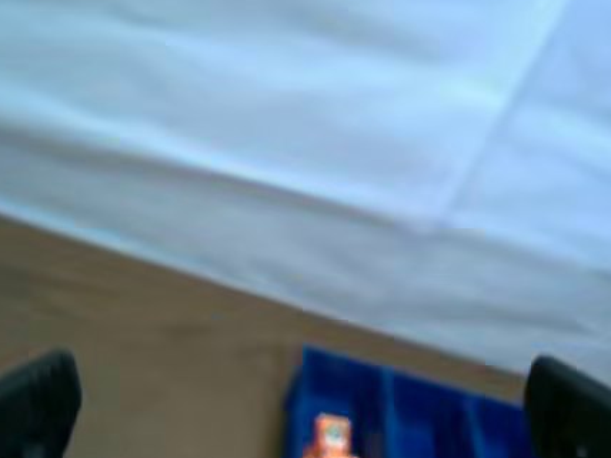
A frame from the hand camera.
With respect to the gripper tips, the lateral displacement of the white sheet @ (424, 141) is 11.0 cm to the right.
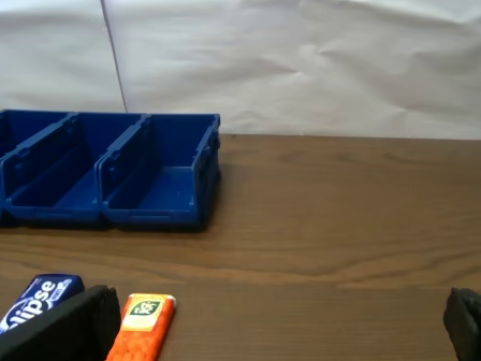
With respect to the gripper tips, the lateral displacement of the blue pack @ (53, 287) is 19.3 cm to the left.
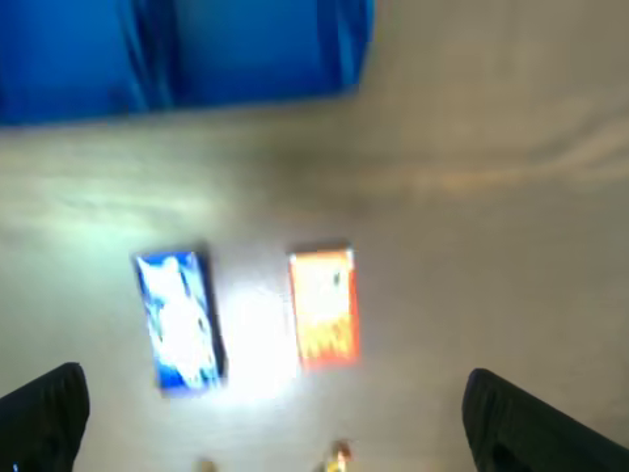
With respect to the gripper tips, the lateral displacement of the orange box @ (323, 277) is 2.3 cm to the right.
